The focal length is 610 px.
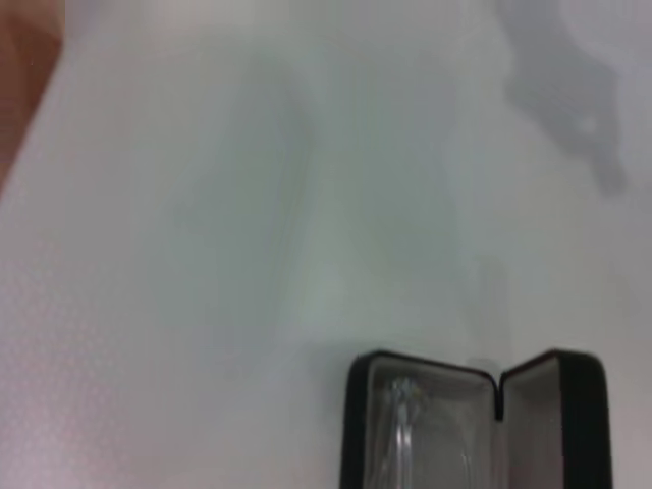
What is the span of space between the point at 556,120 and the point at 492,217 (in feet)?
0.264

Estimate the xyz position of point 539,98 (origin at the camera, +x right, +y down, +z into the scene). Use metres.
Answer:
(0.112, -0.080, 0.338)

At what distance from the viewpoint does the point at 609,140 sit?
351 mm

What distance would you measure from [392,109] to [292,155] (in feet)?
0.186

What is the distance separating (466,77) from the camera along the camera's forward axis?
0.316 metres

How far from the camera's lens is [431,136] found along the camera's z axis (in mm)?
295

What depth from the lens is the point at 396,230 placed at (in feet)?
0.901

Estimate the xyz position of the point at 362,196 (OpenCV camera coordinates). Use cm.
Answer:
(1.3, -2.2, 27.1)

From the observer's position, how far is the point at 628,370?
1.008 feet

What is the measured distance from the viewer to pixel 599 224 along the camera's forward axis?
0.329 m

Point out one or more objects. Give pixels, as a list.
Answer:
- case (474, 428)

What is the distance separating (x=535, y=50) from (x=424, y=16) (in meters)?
0.076

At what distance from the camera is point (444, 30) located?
12.54 inches

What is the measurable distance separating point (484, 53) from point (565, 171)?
0.076 metres

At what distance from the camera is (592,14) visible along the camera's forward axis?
376 millimetres
